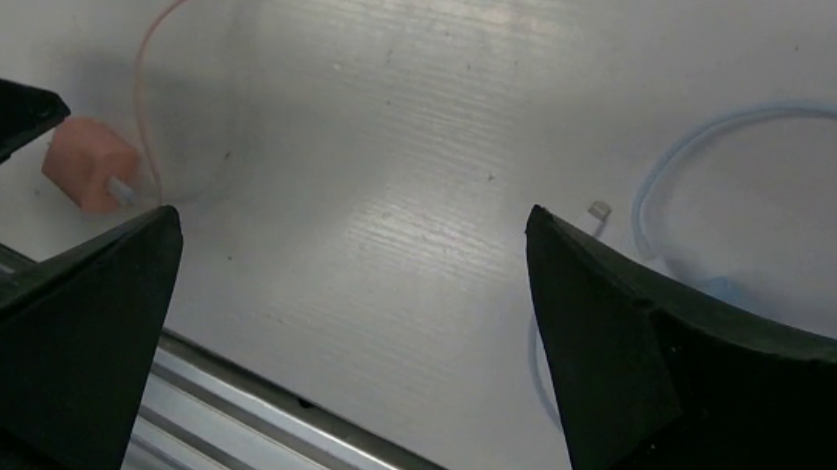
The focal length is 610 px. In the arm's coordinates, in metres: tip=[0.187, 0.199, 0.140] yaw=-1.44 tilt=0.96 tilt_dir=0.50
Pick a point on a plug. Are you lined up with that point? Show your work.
Plug: at (89, 166)
Going straight down, the gripper lands at: (500, 190)
Error right in the picture ≈ -0.224 m
Error up in the picture ≈ 0.008 m
Picture right, in the arm's axes = (cos(yaw), sin(yaw)) = (cos(-1.44), sin(-1.44)) = (0.130, -0.991)
Picture up, in the arm's axes = (-sin(yaw), cos(yaw)) = (0.991, 0.130)
Move = error right × picture right + error up × picture up = -0.224 × (0.130, -0.991) + 0.008 × (0.991, 0.130) = (-0.021, 0.223) m
Target = tip + move = (0.187, 0.199) + (-0.021, 0.223) = (0.166, 0.422) m
Distance to move = √((-0.021)² + 0.223²) = 0.224 m
Lined up (within 0.02 m)? 0.224 ≥ 0.02, so no
